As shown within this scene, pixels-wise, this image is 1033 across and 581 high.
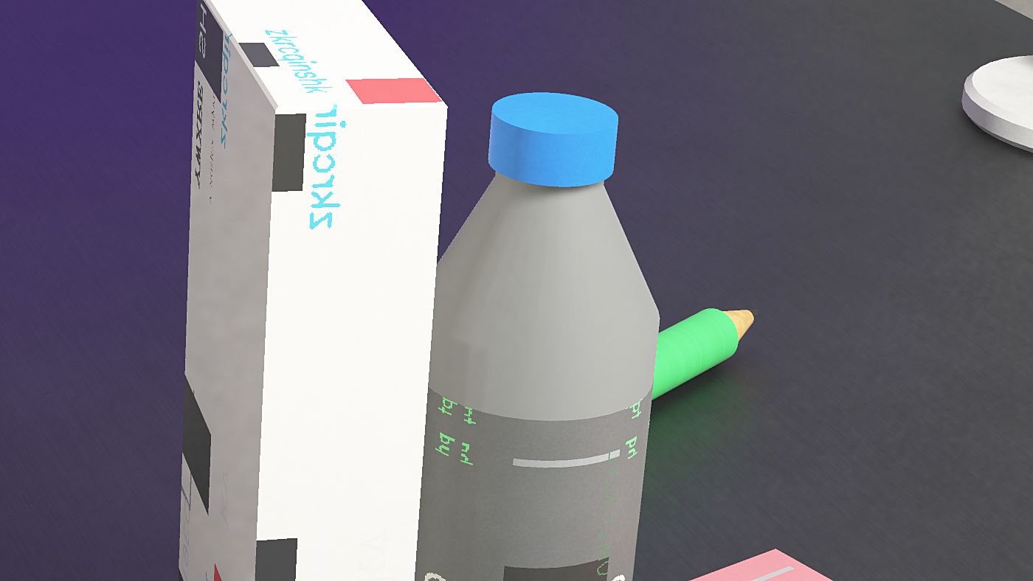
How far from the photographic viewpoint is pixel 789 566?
2.281 ft

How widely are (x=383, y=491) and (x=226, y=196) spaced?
0.259 feet

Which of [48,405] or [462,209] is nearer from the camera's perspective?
[48,405]

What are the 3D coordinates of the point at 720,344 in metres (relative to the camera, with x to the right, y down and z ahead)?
(0.069, 0.018, 0.898)

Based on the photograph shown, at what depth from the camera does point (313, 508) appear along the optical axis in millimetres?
613

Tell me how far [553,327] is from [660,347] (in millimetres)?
255

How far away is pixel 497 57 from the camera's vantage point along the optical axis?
1213 millimetres

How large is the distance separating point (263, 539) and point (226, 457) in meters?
0.037

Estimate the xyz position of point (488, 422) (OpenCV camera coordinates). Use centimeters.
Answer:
(-0.7, 3.1, 63.2)

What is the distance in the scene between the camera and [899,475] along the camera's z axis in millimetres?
843

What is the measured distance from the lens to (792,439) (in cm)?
86.2

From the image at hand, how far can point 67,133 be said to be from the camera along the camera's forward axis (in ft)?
3.529

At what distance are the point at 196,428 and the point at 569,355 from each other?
11.0 centimetres

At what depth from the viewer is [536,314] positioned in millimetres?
625

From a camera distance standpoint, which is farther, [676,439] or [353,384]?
[676,439]

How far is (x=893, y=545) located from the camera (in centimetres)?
79.8

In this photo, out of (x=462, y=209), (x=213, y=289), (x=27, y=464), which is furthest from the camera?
(x=462, y=209)

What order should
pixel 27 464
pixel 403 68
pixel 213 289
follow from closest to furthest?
1. pixel 403 68
2. pixel 213 289
3. pixel 27 464

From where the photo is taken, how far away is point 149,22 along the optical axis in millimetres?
1221

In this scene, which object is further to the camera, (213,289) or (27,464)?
(27,464)

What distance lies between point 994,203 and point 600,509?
0.479 m

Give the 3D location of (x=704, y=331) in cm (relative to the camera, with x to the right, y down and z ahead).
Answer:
(6.3, 1.4, 89.4)
